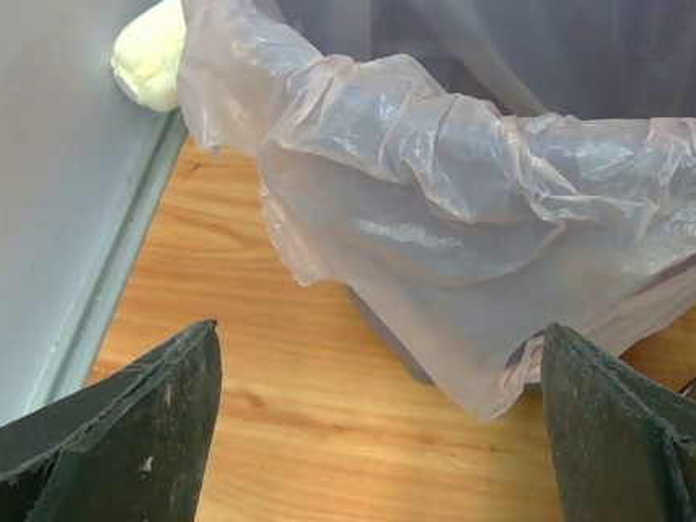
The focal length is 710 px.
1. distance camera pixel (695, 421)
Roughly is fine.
9 centimetres, roughly.
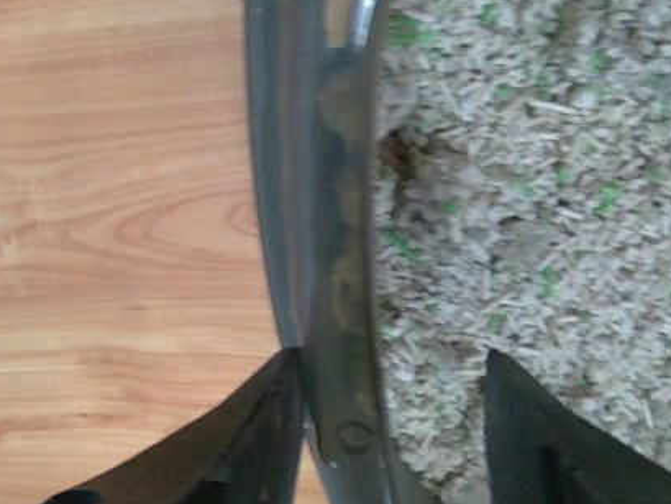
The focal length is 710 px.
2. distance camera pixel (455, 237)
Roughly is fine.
21 centimetres, roughly.
